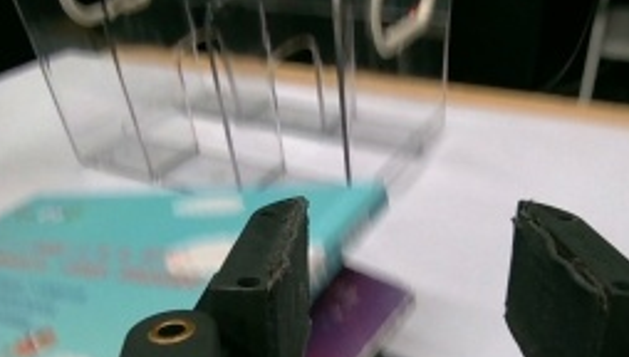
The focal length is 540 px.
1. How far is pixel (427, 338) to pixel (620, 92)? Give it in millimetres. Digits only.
2044
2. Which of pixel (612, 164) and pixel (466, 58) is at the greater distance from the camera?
pixel (466, 58)
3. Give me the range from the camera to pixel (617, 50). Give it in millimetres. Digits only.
1642
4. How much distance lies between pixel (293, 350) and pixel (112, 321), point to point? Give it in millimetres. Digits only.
116
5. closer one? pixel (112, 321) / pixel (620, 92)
pixel (112, 321)
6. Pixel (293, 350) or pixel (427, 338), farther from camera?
pixel (427, 338)
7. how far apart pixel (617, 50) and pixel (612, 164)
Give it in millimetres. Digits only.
1551
